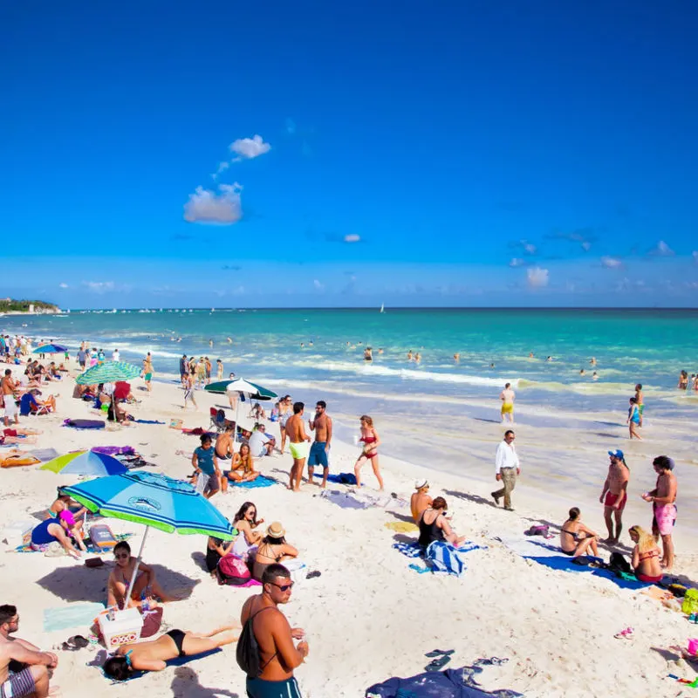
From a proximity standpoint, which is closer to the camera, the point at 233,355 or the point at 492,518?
the point at 492,518

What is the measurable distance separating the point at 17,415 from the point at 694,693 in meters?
14.9

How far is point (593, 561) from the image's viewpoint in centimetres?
778

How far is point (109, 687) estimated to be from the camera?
4895 mm

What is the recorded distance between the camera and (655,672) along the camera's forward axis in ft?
17.8

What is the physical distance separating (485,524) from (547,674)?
13.2ft

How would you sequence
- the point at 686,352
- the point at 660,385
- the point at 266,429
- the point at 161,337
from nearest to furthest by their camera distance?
the point at 266,429, the point at 660,385, the point at 686,352, the point at 161,337

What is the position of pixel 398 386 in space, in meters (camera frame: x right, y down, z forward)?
(2.44, 1.84, 28.25)

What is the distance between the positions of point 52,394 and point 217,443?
33.0 ft

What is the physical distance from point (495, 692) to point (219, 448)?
689cm

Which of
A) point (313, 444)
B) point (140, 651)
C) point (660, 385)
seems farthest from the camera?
point (660, 385)

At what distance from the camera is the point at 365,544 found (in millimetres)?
8273

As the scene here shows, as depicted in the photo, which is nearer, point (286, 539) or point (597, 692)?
point (597, 692)

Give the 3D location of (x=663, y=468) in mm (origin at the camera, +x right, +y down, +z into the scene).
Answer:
(4246, 1620, 7707)

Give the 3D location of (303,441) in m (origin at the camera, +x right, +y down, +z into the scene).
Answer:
(-0.84, 1.70, 10.45)

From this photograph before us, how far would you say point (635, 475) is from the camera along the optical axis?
1290cm

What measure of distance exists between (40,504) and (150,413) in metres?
9.57

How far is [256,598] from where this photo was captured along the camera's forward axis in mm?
3709

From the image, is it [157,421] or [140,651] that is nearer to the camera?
[140,651]

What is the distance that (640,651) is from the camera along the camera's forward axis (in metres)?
5.77

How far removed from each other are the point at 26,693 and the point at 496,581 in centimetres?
518

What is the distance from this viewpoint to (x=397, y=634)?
19.6 feet

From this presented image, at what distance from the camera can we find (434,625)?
6.18 metres
